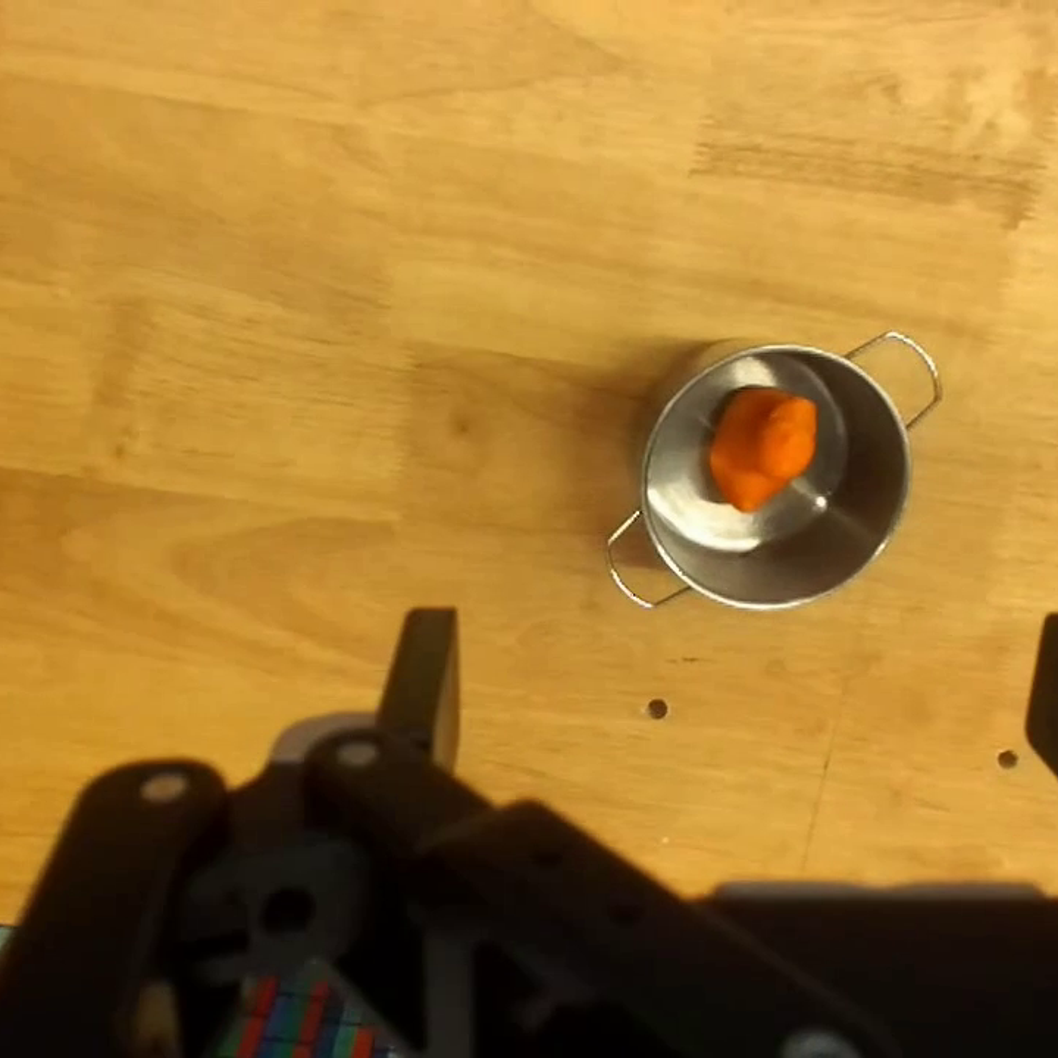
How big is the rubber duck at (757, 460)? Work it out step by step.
True size ≈ 4.9 cm
Opposite edges: (743, 514), (776, 390)
Size in pixels = sqrt((776 - 743)^2 + (514 - 390)^2) = 128 px
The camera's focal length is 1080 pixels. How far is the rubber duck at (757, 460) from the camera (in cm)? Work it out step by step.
Depth = focal length * true size / size in pixels = 1080 * 4.9 / 128 = 41.3 cm
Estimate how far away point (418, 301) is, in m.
0.431
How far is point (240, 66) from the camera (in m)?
0.409
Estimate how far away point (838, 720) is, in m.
0.475
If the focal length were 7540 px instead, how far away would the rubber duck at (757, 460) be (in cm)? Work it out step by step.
Depth = focal length * true size / size in pixels = 7540 * 4.9 / 128 = 288.6 cm
